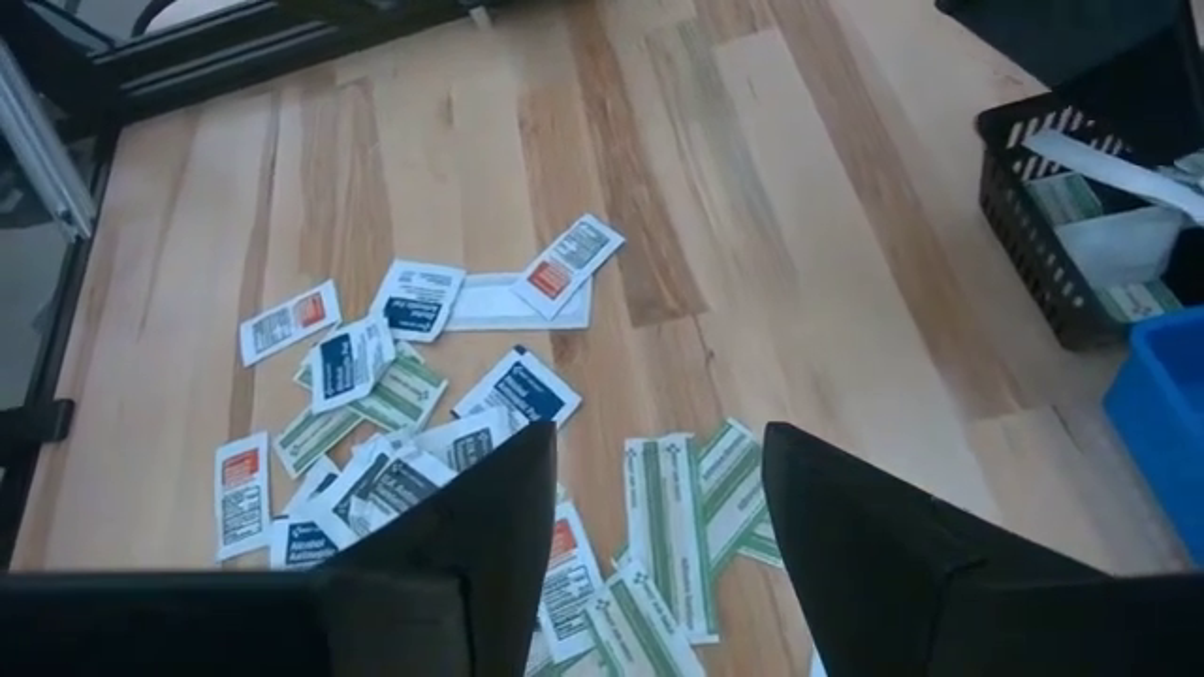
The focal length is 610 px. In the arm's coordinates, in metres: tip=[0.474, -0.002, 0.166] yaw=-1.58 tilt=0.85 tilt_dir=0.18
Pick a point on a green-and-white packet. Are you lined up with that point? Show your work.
Green-and-white packet: at (666, 527)
Spot straight below the gripper: (713, 565)
Offset right in the picture ≈ -0.019 m
Offset up in the picture ≈ 0.017 m
Picture right, in the arm's axes = (cos(yaw), sin(yaw)) = (cos(-1.58), sin(-1.58)) = (-0.009, -1.000)
Picture up, in the arm's axes = (-sin(yaw), cos(yaw)) = (1.000, -0.009)
Move = offset right × picture right + offset up × picture up = -0.019 × (-0.009, -1.000) + 0.017 × (1.000, -0.009) = (0.017, 0.019) m
Target = tip + move = (0.474, -0.002) + (0.017, 0.019) = (0.491, 0.017) m
Length of the move = √(0.017² + 0.019²) = 0.025 m
Lined up (within 0.02 m)? 0.025 ≥ 0.02, so no
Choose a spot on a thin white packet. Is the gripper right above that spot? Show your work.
Thin white packet: at (587, 243)
Spot straight below the gripper: (713, 565)
Offset right in the picture ≈ -0.056 m
Offset up in the picture ≈ 0.171 m
Picture right, in the arm's axes = (cos(yaw), sin(yaw)) = (cos(-1.58), sin(-1.58)) = (-0.009, -1.000)
Picture up, in the arm's axes = (-sin(yaw), cos(yaw)) = (1.000, -0.009)
Move = offset right × picture right + offset up × picture up = -0.056 × (-0.009, -1.000) + 0.171 × (1.000, -0.009) = (0.172, 0.054) m
Target = tip + move = (0.474, -0.002) + (0.172, 0.054) = (0.646, 0.052) m
Length of the move = √(0.172² + 0.054²) = 0.180 m
Lined up (within 0.02 m)? 0.180 ≥ 0.02, so no
